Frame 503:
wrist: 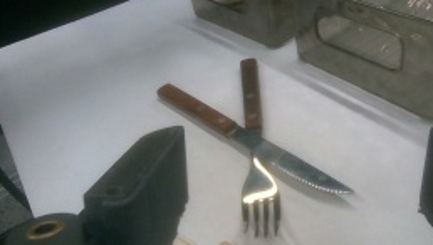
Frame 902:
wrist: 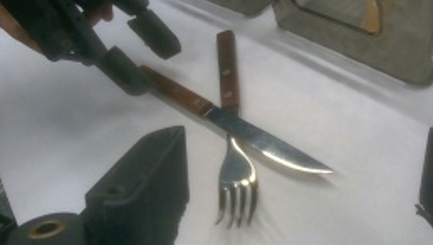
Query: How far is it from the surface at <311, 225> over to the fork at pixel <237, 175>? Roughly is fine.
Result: 2 in
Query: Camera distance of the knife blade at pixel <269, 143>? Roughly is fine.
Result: 9 in
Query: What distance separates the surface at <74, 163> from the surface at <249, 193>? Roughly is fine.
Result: 6 in
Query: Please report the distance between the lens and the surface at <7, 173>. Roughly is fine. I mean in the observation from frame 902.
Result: 12 in
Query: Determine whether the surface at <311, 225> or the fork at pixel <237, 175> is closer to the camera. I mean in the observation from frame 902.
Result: the surface at <311, 225>
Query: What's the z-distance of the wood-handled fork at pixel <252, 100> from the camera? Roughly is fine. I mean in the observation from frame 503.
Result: 12 in
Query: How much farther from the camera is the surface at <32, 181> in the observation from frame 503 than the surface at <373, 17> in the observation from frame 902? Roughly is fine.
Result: 3 in
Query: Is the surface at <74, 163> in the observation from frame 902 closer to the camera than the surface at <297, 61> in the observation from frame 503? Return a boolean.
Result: true
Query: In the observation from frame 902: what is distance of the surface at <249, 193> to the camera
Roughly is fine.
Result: 9 in
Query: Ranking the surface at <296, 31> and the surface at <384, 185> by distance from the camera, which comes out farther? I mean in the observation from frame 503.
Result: the surface at <296, 31>
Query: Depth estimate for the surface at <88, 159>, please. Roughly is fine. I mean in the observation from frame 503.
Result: 12 in
